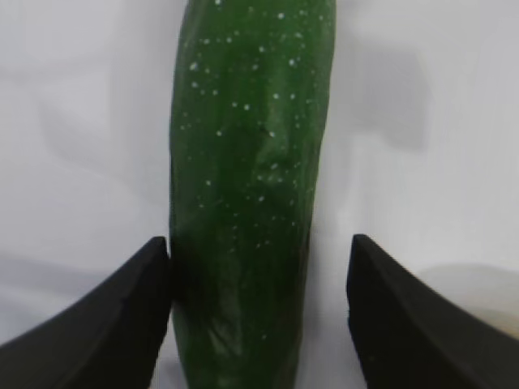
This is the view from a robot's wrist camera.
[INFO] distance, fingertips to the cucumber at pixel (247, 186): 3.1 cm
